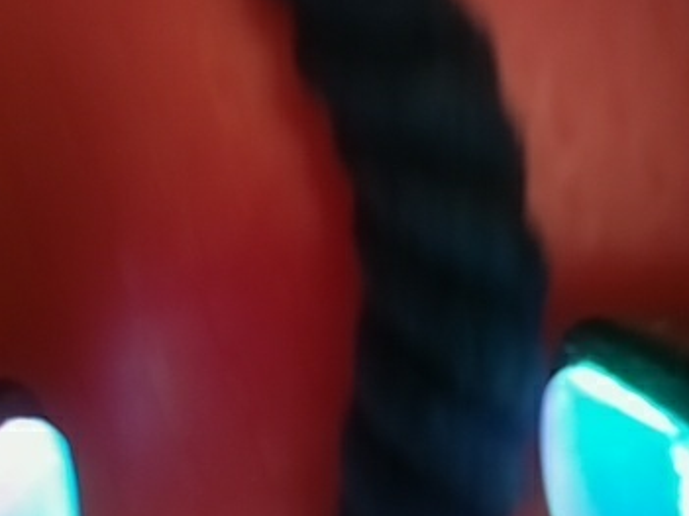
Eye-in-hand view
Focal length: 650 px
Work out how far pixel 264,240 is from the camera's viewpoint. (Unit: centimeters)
7.1 cm
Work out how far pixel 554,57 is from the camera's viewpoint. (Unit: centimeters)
7.0 cm
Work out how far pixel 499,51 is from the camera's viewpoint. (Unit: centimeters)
7.0 cm
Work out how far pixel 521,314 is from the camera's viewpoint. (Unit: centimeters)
7.0 cm
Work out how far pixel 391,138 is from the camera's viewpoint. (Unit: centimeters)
6.8 cm
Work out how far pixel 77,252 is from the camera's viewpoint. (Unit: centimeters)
7.0 cm
